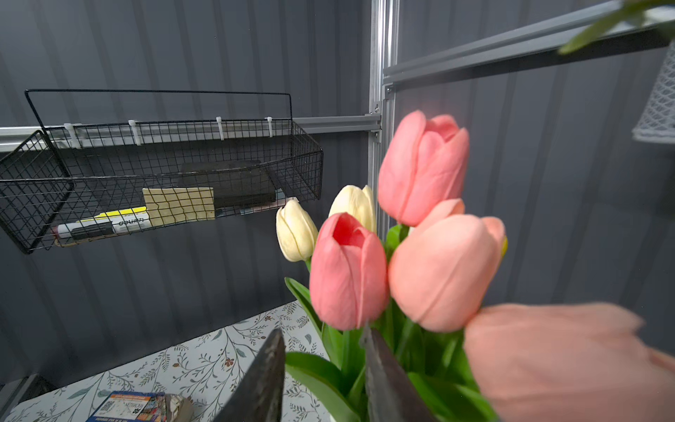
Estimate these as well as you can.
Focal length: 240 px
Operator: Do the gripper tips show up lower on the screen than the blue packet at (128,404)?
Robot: No.
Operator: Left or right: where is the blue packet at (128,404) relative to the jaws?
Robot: My answer: left.
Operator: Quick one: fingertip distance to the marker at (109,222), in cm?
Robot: About 33.6 centimetres straight-line.
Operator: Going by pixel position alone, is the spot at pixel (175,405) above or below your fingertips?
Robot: The spot at pixel (175,405) appears below the fingertips in the 2D image.
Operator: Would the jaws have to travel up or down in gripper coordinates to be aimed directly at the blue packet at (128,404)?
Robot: Move the gripper down.
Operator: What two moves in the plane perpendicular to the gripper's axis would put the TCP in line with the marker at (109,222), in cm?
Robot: It's 27.2 centimetres left and 5.9 centimetres down in the gripper's frame.
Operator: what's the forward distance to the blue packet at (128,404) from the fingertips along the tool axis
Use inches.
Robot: 4.5 inches ahead.
